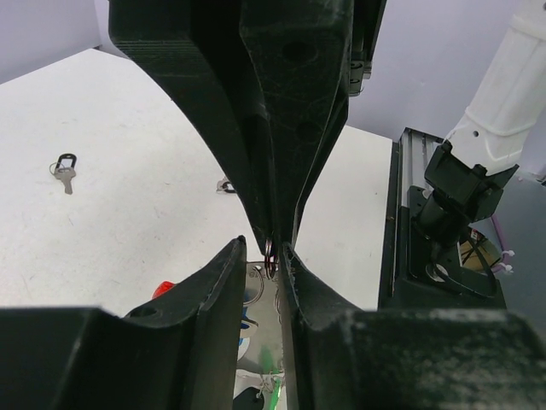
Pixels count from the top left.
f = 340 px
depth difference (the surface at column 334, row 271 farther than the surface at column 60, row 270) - 0.063 m
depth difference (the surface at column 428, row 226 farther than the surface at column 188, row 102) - 0.366 m
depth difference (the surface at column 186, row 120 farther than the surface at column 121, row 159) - 0.105 m
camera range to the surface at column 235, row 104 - 0.099 m
